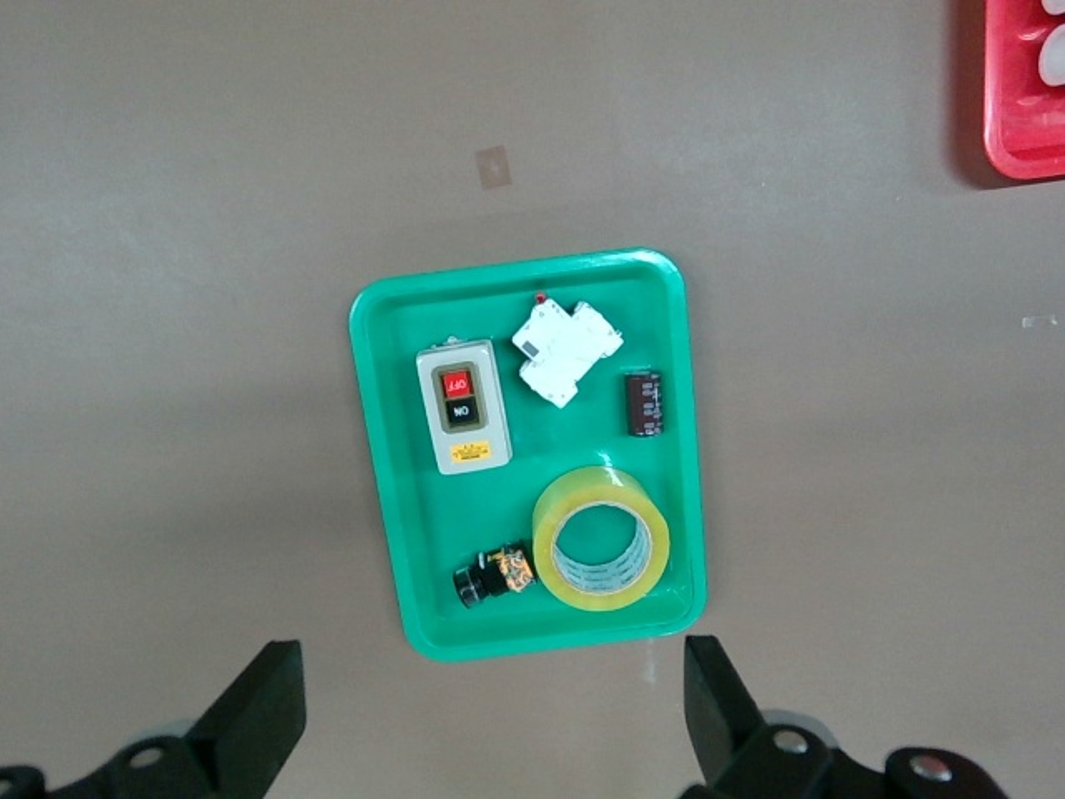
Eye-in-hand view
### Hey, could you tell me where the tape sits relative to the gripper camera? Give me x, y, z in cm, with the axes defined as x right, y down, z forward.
(4.4, 15.0, 53.8)

